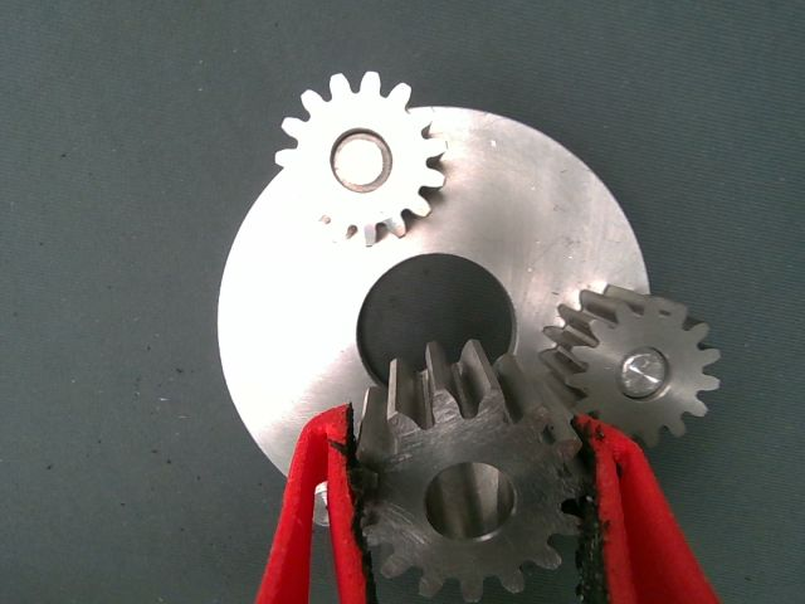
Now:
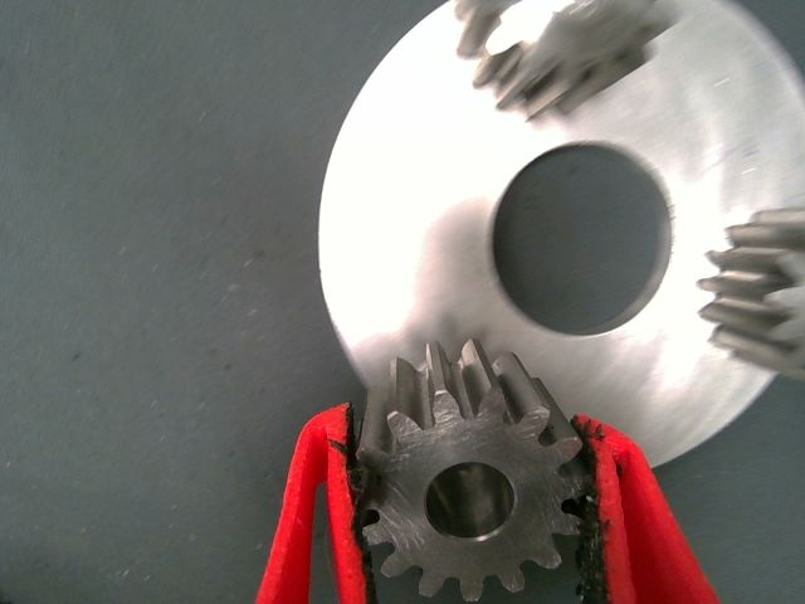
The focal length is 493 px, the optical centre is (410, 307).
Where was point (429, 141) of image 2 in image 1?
[296, 271]
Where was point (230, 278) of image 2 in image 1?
[160, 393]
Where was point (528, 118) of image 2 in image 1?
[371, 244]
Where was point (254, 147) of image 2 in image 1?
[163, 290]
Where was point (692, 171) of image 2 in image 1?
[521, 264]
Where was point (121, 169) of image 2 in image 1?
[64, 319]
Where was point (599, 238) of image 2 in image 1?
[455, 325]
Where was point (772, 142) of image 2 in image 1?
[586, 232]
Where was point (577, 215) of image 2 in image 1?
[434, 309]
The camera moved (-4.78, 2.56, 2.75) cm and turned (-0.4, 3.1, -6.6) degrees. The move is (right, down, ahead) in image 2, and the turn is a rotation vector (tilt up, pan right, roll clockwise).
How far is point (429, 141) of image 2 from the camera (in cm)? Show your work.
In image 1: (296, 271)
Lens distortion: small
Corrected for the turn = (296, 271) rotated by (0.4, -3.1, 6.6) degrees = (273, 252)
Parallax in x = 273 - 429 = -156 px
Pixels from centre = 273 - 410 = -137 px
Depth = (focal length * move right - pixels from centre * move ahead) / parallax = (493 * (-4.78) - (-137) * 2.75) / (-156) = (-2356.54 - (-376.75)) / (-156) = -1979.79 / (-156) = 12.7 cm
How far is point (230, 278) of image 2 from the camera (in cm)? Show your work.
In image 1: (160, 393)
Lens distortion: small
Corrected for the turn = (160, 393) rotated by (0.4, -3.1, 6.6) degrees = (117, 360)
Parallax in x = 117 - 230 = -113 px
Pixels from centre = 117 - 410 = -293 px
Depth = (focal length * move right - pixels from centre * move ahead) / parallax = (493 * (-4.78) - (-293) * 2.75) / (-113) = (-2356.54 - (-805.75)) / (-113) = -1550.79 / (-113) = 13.7 cm
